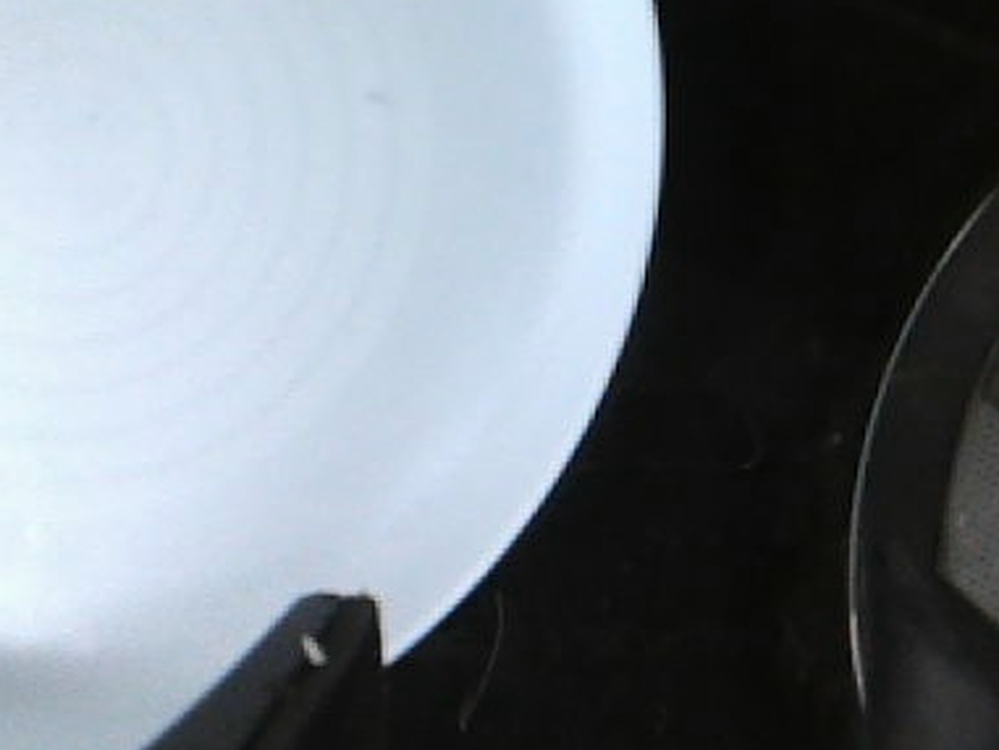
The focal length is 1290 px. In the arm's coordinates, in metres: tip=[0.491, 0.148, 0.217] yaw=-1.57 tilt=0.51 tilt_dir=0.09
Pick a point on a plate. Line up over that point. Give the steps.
Plate: at (216, 74)
Spot straight below the gripper: (650, 612)
Offset right in the image ≈ -0.066 m
Offset up in the image ≈ 0.085 m
Image right, in the arm's axes = (cos(yaw), sin(yaw)) = (cos(-1.57), sin(-1.57)) = (0.001, -1.000)
Image up, in the arm's axes = (-sin(yaw), cos(yaw)) = (1.000, 0.001)
Move = offset right × image right + offset up × image up = -0.066 × (0.001, -1.000) + 0.085 × (1.000, 0.001) = (0.085, 0.066) m
New position = tip + move = (0.491, 0.148) + (0.085, 0.066) = (0.576, 0.214) m
Length of the move = √(0.085² + 0.066²) = 0.108 m
Already lined up (within 0.02 m)? 0.108 ≥ 0.02, so no
